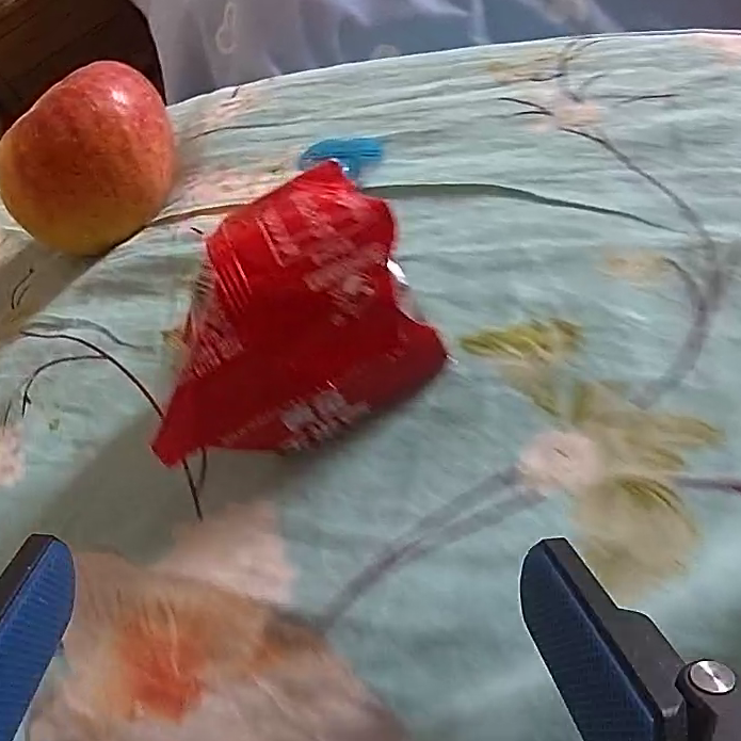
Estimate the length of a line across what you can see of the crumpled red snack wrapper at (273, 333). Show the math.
True size ≈ 5.9 cm
Opposite edges: (218, 226), (327, 436)
Size in the image = sqrt((327 - 218)^2 + (436 - 226)^2) = 237 px
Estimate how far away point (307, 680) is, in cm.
13.0
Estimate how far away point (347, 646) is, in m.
0.132
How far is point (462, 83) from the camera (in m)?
0.248
